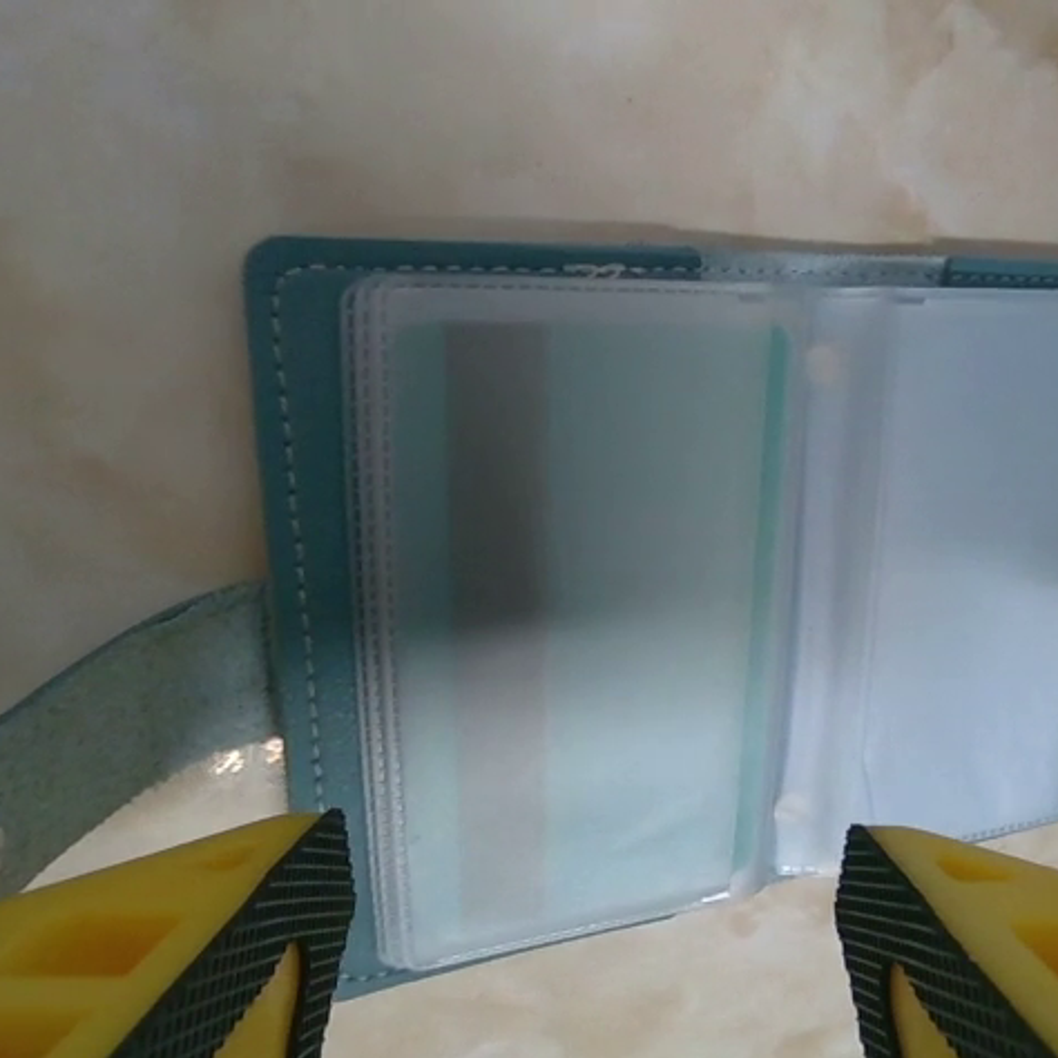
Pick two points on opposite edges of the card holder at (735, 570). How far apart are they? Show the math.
Actual span ≈ 9.7 cm
Edge pixels: (743, 893), (756, 282)
Span in the image = √((756 - 743)² + (893 - 282)²) = 611 px
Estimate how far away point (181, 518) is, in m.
0.11
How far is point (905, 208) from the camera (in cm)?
13.3
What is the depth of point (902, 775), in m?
0.15
